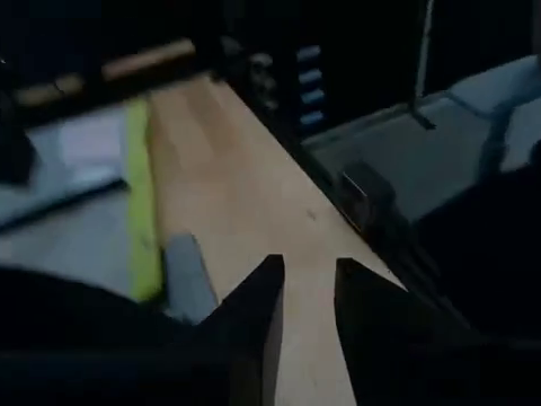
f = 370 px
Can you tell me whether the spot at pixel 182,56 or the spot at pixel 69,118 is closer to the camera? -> The spot at pixel 69,118.
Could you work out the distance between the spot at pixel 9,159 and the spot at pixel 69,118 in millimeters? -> 462 millimeters.
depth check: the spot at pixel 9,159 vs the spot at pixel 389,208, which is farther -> The spot at pixel 389,208.
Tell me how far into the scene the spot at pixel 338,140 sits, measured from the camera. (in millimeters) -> 1989 millimeters.
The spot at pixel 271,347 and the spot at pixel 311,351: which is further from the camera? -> The spot at pixel 311,351.
